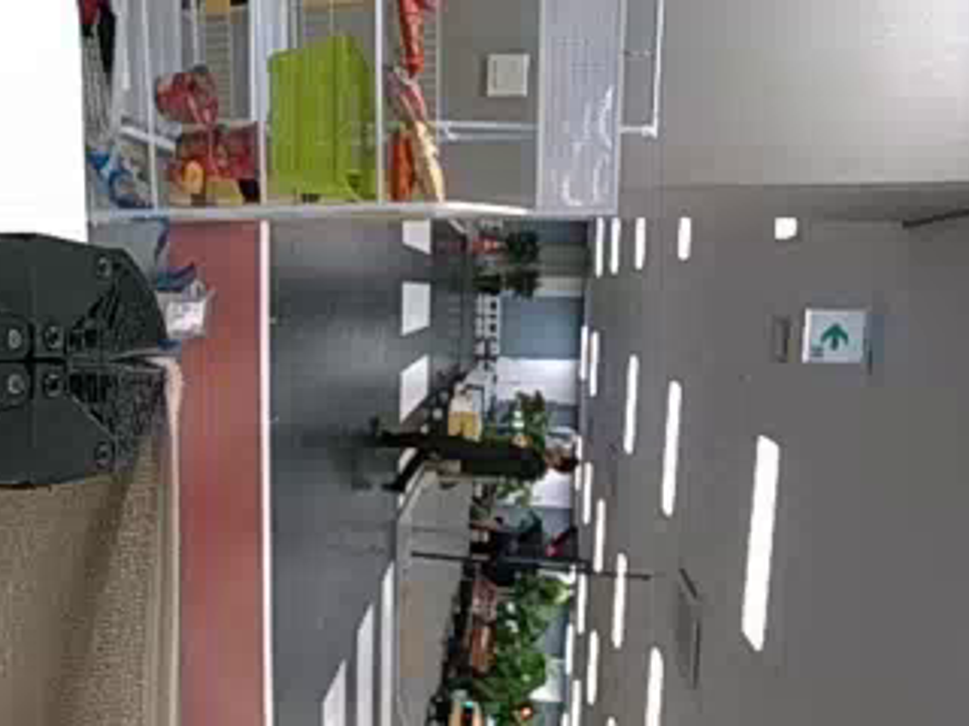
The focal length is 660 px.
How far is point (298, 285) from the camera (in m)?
3.793
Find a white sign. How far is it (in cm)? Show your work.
Location: (834, 331)
Opposite edges: (835, 310), (835, 361)
Apparent size = 361 − 310 = 51 px
True size ≈ 21.8 cm
Depth = focal length × true size / apparent size = 660 × 21.8 / 51 = 282.1 cm
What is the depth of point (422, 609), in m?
8.624
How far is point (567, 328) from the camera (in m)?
15.047
